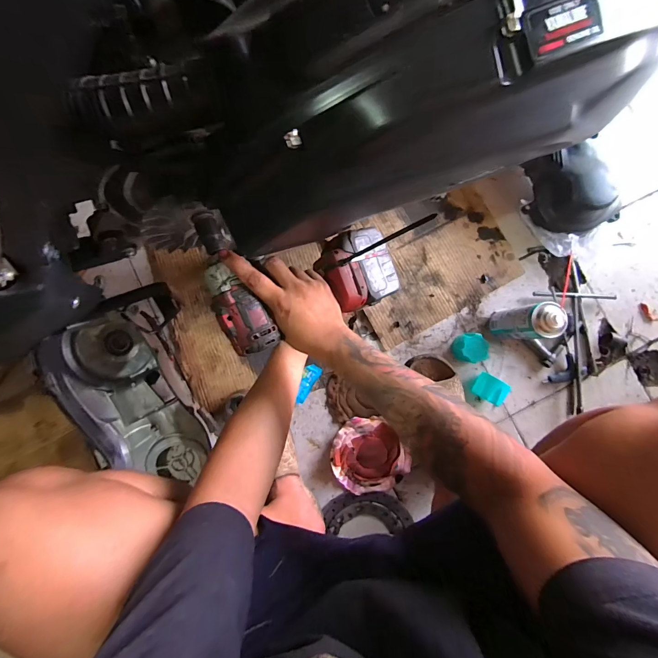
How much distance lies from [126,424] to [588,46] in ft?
2.653

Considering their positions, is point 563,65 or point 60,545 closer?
point 563,65

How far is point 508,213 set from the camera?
0.718 meters

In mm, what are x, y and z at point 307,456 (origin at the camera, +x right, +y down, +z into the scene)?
(-44, 272, 700)

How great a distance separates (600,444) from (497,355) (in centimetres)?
44.7

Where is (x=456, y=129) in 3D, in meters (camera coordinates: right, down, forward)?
(0.092, -0.143, 0.228)

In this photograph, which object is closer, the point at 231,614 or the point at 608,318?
the point at 231,614

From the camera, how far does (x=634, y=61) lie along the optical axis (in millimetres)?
222

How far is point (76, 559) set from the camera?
0.295 m

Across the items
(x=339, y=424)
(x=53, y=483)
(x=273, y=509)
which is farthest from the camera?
(x=339, y=424)

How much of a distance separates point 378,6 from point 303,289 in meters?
0.250

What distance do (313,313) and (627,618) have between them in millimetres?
333

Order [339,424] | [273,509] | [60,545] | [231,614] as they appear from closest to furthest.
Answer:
[231,614], [60,545], [273,509], [339,424]

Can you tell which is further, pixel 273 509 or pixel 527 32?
pixel 273 509

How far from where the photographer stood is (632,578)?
20.0cm

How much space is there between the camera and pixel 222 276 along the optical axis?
368 mm

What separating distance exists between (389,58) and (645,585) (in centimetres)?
36.1

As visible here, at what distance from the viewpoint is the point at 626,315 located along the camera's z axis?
0.713 m

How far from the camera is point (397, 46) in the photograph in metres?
0.193

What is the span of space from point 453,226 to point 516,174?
0.601 feet

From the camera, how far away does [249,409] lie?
1.365ft

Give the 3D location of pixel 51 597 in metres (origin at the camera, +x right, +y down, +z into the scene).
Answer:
(-0.237, 0.229, 0.288)

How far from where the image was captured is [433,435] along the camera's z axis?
33.1 cm
